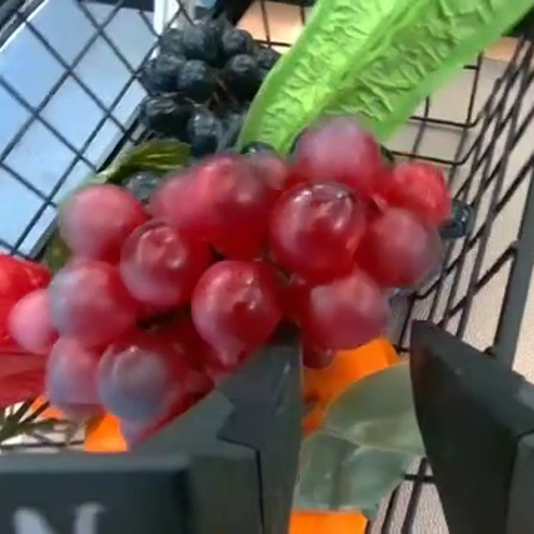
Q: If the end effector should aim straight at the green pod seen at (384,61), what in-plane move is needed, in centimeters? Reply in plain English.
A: 1.8 centimeters right and 6.5 centimeters up, then it's aligned.
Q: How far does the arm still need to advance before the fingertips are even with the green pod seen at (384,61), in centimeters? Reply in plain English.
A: The green pod seen at (384,61) is 11.0 centimeters ahead.
